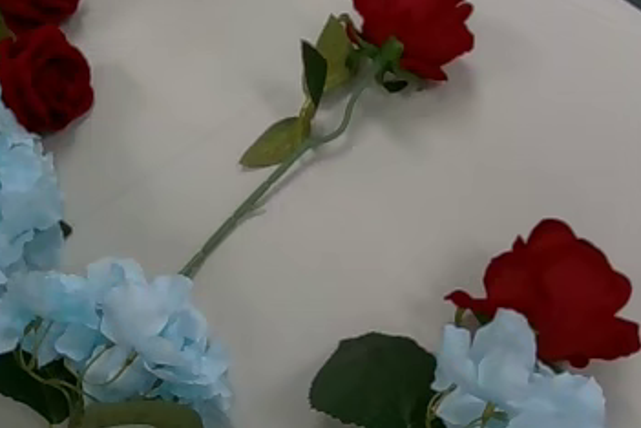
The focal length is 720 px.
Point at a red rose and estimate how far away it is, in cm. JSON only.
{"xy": [561, 291], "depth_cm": 35.6}
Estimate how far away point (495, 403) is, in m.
0.30
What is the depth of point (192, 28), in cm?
60.6
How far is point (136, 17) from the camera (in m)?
0.63
